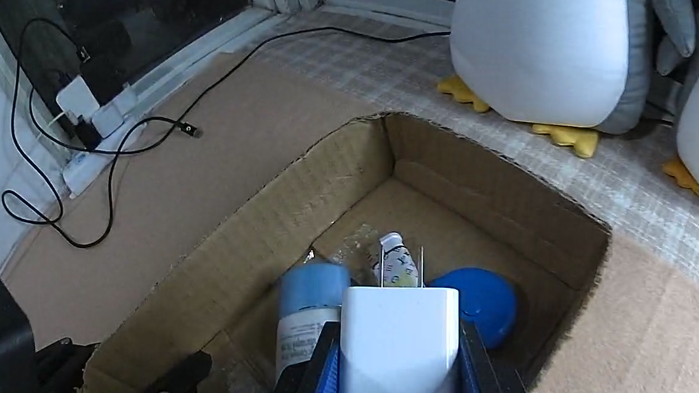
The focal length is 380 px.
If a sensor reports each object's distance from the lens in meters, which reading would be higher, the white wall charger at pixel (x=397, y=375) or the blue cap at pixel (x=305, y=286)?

the blue cap

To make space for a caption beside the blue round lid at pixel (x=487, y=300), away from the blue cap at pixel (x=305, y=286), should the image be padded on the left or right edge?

right

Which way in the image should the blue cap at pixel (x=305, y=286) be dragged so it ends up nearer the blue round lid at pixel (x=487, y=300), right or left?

right

